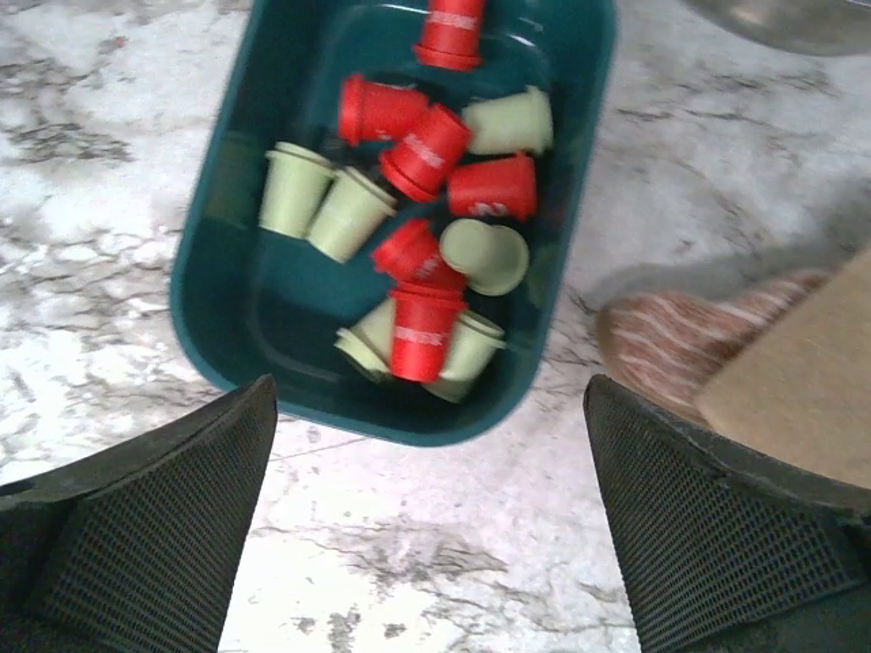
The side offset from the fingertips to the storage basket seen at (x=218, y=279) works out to 10.1 cm to the left.
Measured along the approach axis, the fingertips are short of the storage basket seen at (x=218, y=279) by 10.2 cm.
